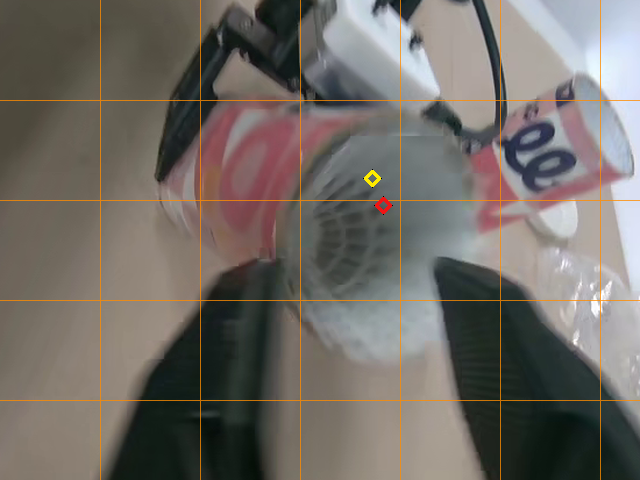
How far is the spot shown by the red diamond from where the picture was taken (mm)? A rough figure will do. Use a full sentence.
The depth of the spot shown by the red diamond is 135 mm.
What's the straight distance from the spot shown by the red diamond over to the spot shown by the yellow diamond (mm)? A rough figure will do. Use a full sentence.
Going straight from the spot shown by the red diamond to the spot shown by the yellow diamond covers 10 mm.
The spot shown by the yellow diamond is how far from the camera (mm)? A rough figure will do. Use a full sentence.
The estimated depth of the spot shown by the yellow diamond from the camera is 129 mm.
